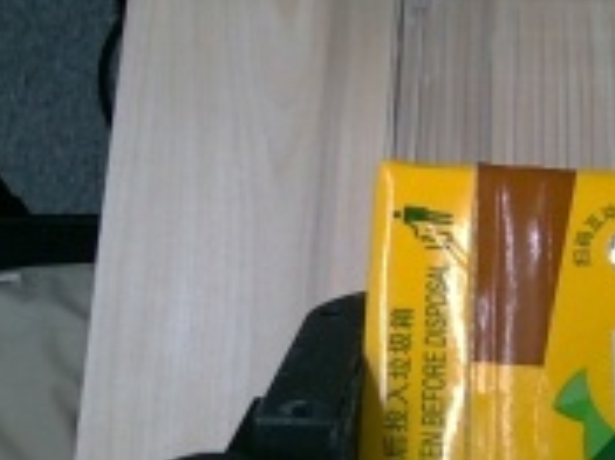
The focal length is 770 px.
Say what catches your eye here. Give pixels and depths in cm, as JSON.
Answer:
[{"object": "yellow drink carton", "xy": [532, 454], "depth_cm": 6.9}]

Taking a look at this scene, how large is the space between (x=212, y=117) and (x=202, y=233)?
1.96 inches

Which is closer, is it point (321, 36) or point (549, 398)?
point (549, 398)

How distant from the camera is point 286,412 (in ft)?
0.229

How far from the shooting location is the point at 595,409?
0.228 feet

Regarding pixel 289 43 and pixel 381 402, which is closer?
pixel 381 402

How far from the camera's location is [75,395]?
14.81 inches

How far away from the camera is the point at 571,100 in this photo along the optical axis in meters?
0.301

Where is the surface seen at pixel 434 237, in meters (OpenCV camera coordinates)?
(0.013, 0.001, 0.078)

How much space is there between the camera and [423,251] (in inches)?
3.09

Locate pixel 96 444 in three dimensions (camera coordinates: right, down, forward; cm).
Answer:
(-7.3, 7.6, 28.0)

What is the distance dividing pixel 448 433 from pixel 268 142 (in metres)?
0.250

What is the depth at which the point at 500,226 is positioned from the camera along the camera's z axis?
77 millimetres

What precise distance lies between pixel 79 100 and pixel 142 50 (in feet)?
2.698

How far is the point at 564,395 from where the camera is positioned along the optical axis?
2.76 inches

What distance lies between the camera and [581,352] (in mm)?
71

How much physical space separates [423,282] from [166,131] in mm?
257

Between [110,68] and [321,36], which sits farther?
[110,68]
